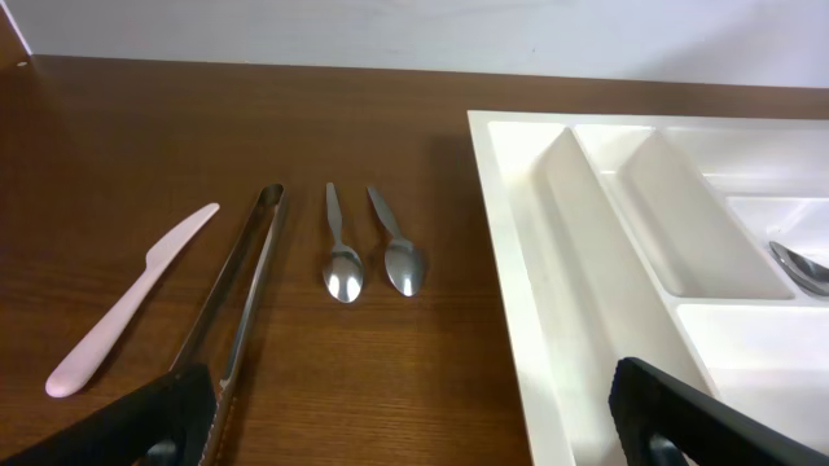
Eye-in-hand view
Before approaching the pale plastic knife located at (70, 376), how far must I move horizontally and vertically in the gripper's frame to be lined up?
left 19.6 centimetres, down 10.4 centimetres

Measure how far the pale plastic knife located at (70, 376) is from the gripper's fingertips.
24.6 centimetres

